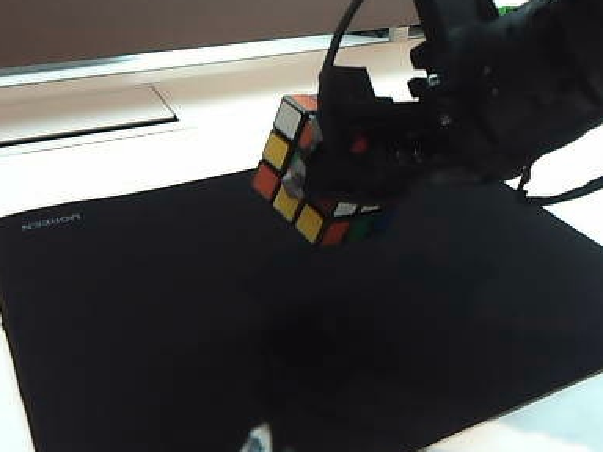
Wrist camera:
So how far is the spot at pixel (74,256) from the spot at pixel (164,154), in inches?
Approximately 6.1 inches.
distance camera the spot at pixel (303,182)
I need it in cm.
It's about 35.1 centimeters away.
